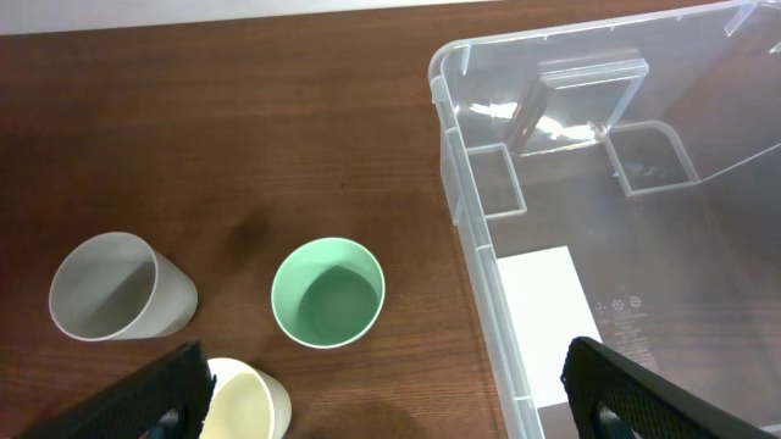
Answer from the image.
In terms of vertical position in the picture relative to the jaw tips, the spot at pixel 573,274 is further up.
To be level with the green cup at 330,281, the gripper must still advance 9 inches.
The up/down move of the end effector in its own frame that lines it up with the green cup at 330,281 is 5 inches down.
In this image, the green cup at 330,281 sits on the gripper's left.
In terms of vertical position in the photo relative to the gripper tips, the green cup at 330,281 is further up.
